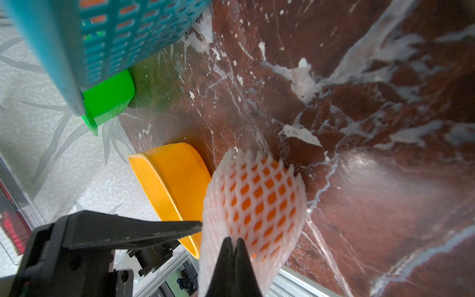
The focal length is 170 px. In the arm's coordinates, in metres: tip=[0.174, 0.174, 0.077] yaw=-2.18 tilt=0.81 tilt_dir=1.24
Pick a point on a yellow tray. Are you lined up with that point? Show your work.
Yellow tray: at (170, 170)
Going straight down, the gripper lands at: (247, 229)
Error right in the image ≈ -0.125 m
Error up in the image ≈ -0.046 m (measured in the arm's xy plane; from this camera angle, the point appears above the landing spot)
Image right, in the arm's axes = (cos(yaw), sin(yaw)) = (cos(-2.18), sin(-2.18)) = (-0.572, -0.820)
Image up, in the arm's axes = (-sin(yaw), cos(yaw)) = (0.820, -0.572)
Move = error right × image right + error up × image up = -0.125 × (-0.572, -0.820) + (-0.046) × (0.820, -0.572) = (0.034, 0.129) m
New position = tip + move = (0.174, 0.174) + (0.034, 0.129) = (0.208, 0.303) m
Distance to move = √(0.034² + 0.129²) = 0.133 m
Lined up (within 0.02 m)? 0.133 ≥ 0.02, so no
